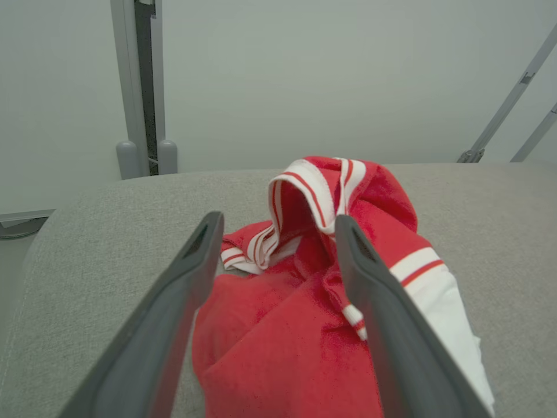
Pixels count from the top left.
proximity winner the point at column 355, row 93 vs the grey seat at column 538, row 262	grey seat at column 538, row 262
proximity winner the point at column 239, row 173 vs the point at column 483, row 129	point at column 239, row 173
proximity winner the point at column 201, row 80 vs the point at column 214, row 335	point at column 214, row 335
